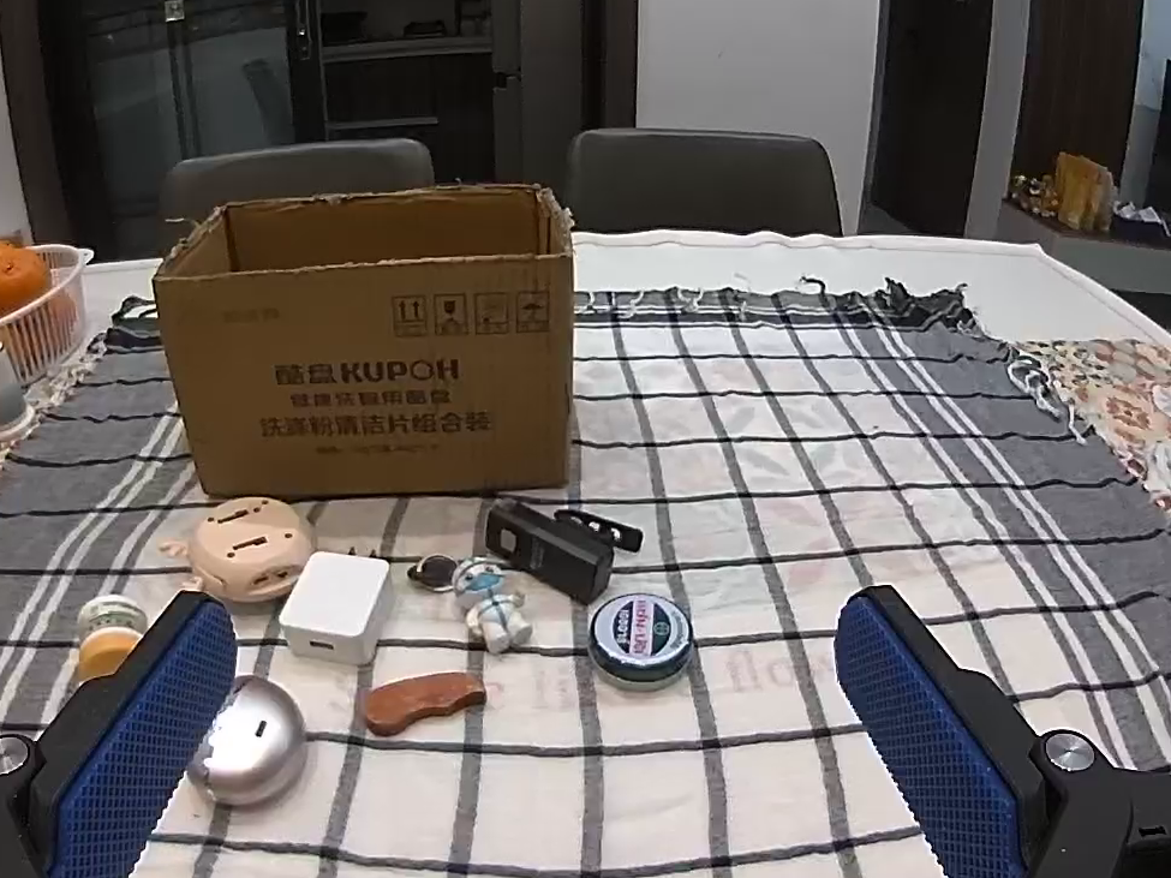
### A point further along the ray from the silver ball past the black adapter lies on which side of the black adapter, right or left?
Right

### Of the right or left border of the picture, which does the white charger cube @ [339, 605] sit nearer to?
Left

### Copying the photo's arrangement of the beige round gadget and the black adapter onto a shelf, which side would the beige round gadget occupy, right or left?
Left

